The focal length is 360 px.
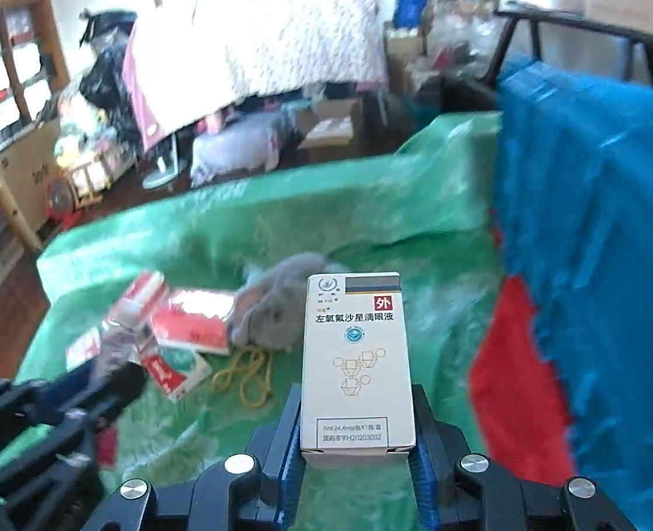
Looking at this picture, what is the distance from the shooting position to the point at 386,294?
0.108 m

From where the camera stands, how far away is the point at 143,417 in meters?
0.415

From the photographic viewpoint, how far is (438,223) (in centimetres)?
57.2

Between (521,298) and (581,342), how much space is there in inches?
5.87

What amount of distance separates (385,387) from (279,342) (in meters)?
0.355

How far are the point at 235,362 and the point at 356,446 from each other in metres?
0.394

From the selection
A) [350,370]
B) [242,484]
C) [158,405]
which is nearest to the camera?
[242,484]

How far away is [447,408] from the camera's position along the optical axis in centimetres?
34.2

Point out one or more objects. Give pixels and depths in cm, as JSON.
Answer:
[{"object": "plush toy", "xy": [277, 311], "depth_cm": 43.0}, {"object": "white cardboard eye-drop box", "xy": [357, 363], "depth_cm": 9.7}]

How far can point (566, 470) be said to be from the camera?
0.808 ft

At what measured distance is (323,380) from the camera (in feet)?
0.313

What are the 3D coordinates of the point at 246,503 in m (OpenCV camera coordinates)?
(-0.019, 0.053, 0.068)

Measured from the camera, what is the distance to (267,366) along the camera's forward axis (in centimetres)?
43.9

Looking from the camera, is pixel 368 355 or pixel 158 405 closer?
pixel 368 355

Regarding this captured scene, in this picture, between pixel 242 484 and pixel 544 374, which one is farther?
pixel 544 374

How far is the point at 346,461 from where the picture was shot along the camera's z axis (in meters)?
0.094

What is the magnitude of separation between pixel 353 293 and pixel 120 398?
12.3cm

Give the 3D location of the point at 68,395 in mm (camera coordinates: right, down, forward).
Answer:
(-127, 58, 134)
